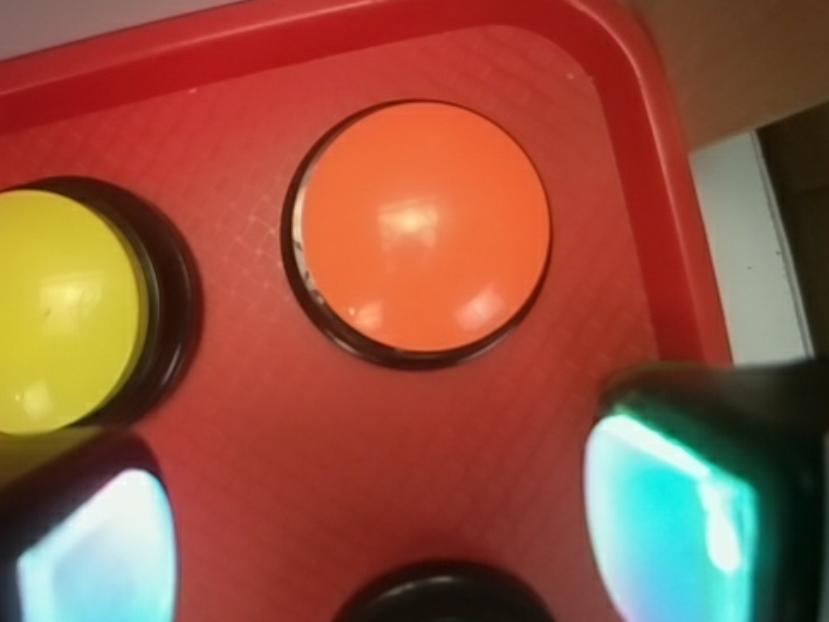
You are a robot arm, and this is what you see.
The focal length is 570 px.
Let's figure out how wide the glossy orange button seen at [420, 227] is. No need to be exact. Answer: 7 centimeters
